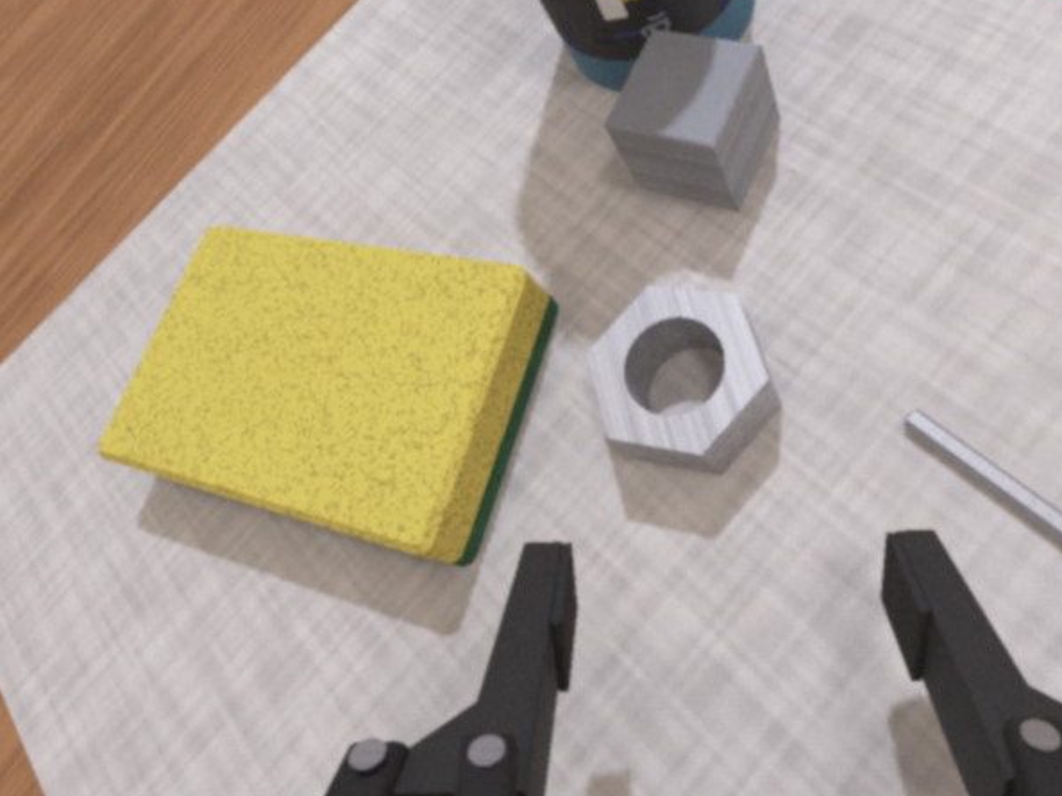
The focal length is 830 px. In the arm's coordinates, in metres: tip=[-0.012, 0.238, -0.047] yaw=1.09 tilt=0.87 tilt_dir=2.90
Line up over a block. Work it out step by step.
Block: pixel (696, 117)
Where the gripper would land if it went straight down: (766, 592)
Offset right in the picture ≈ -0.003 m
Offset up in the picture ≈ 0.107 m
Picture right, in the arm's axes = (cos(yaw), sin(yaw)) = (cos(1.09), sin(1.09)) = (0.462, 0.887)
Picture up, in the arm's axes = (-sin(yaw), cos(yaw)) = (-0.887, 0.462)
Move = offset right × picture right + offset up × picture up = -0.003 × (0.462, 0.887) + 0.107 × (-0.887, 0.462) = (-0.096, 0.047) m
Goal = tip + move = (-0.012, 0.238) + (-0.096, 0.047) = (-0.108, 0.285) m
Length of the move = √((-0.096)² + 0.047²) = 0.107 m
Lined up to begin with (within 0.02 m)? 0.107 ≥ 0.02, so no
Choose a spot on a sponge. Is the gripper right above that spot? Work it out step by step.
Sponge: pixel (340, 385)
Where the gripper would land if it went straight down: (766, 592)
Offset right in the picture ≈ -0.101 m
Offset up in the picture ≈ 0.053 m
Picture right, in the arm's axes = (cos(yaw), sin(yaw)) = (cos(1.09), sin(1.09)) = (0.462, 0.887)
Picture up, in the arm's axes = (-sin(yaw), cos(yaw)) = (-0.887, 0.462)
Move = offset right × picture right + offset up × picture up = -0.101 × (0.462, 0.887) + 0.053 × (-0.887, 0.462) = (-0.094, -0.065) m
Goal = tip + move = (-0.012, 0.238) + (-0.094, -0.065) = (-0.106, 0.173) m
Length of the move = √((-0.094)² + (-0.065)²) = 0.114 m
Lined up (within 0.02 m)? 0.114 ≥ 0.02, so no
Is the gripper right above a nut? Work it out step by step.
Nut: pixel (655, 344)
Where the gripper would land if it went straight down: (766, 592)
Offset right in the picture ≈ -0.021 m
Offset up in the picture ≈ 0.058 m
Picture right, in the arm's axes = (cos(yaw), sin(yaw)) = (cos(1.09), sin(1.09)) = (0.462, 0.887)
Picture up, in the arm's axes = (-sin(yaw), cos(yaw)) = (-0.887, 0.462)
Move = offset right × picture right + offset up × picture up = -0.021 × (0.462, 0.887) + 0.058 × (-0.887, 0.462) = (-0.061, 0.008) m
Goal = tip + move = (-0.012, 0.238) + (-0.061, 0.008) = (-0.073, 0.246) m
Length of the move = √((-0.061)² + 0.008²) = 0.062 m
Lined up (within 0.02 m)? 0.062 ≥ 0.02, so no
